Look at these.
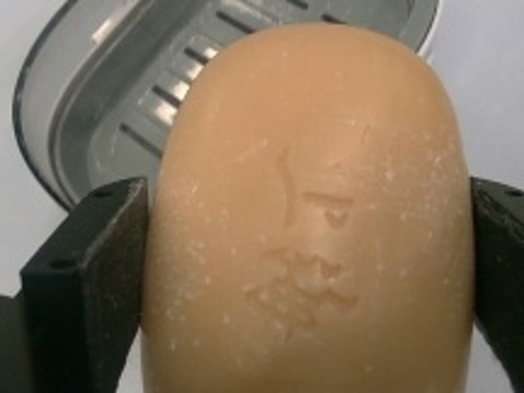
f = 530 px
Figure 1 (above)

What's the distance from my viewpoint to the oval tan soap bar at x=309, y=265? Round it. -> 0.08 m.
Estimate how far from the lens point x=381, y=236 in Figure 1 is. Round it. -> 0.08 m.
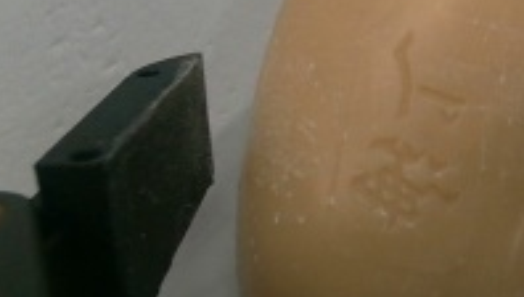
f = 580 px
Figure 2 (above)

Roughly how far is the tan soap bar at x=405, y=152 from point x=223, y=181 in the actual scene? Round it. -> 0.05 m.
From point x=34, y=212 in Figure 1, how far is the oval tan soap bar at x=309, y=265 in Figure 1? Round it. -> 0.15 m.
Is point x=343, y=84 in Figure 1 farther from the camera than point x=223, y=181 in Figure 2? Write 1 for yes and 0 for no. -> 0
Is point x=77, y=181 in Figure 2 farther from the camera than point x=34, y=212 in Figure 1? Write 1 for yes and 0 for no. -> 0
